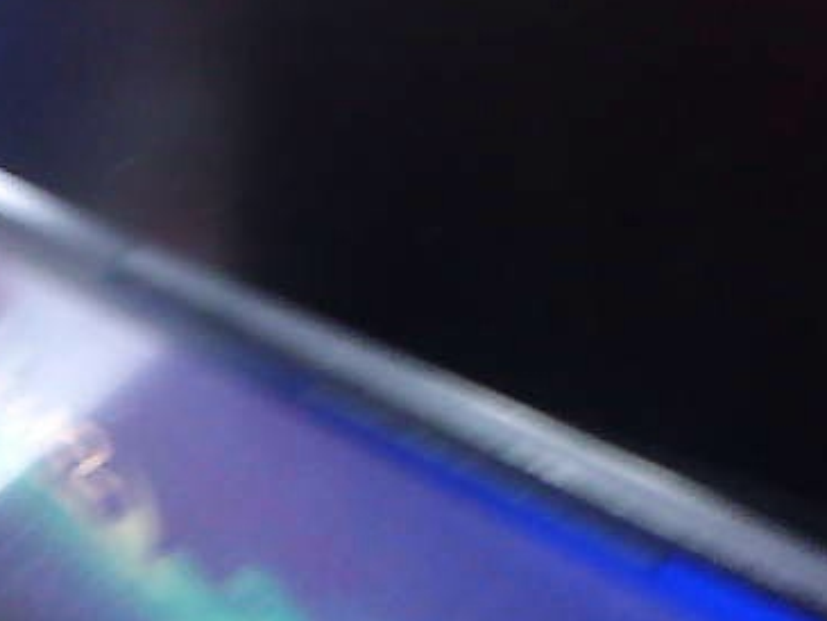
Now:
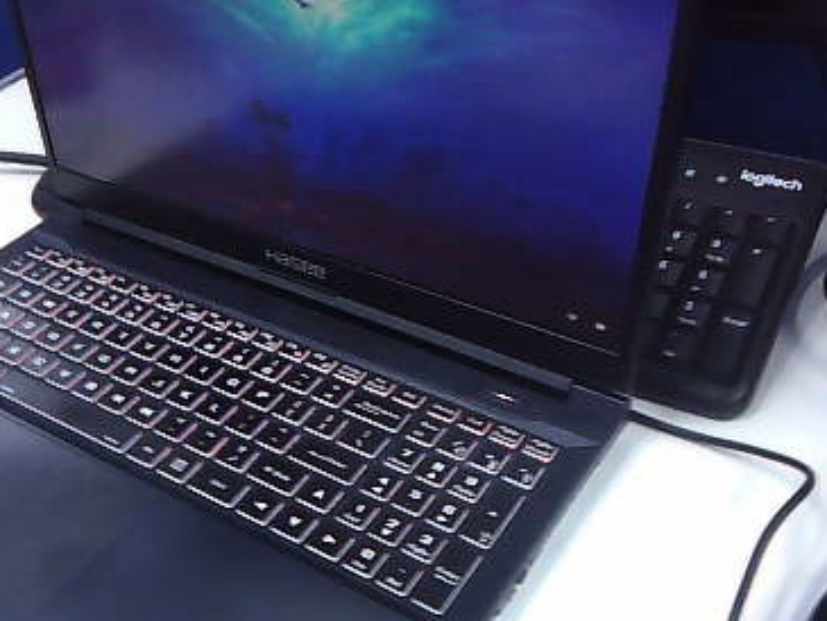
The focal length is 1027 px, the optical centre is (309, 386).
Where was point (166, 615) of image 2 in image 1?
out of view
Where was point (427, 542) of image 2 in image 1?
out of view
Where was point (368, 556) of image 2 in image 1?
out of view
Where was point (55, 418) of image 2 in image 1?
out of view
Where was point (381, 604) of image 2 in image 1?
out of view
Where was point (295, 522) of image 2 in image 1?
out of view
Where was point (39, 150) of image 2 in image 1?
out of view
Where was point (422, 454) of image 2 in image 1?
out of view
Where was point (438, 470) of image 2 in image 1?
out of view
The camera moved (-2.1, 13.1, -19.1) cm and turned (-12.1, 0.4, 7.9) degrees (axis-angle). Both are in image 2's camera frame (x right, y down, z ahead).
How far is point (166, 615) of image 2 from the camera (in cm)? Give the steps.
Match in image 1: out of view, so can't triangulate
Depth: about 39.5 cm
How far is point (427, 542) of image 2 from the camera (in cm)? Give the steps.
Match in image 1: out of view, so can't triangulate
Depth: about 41.3 cm
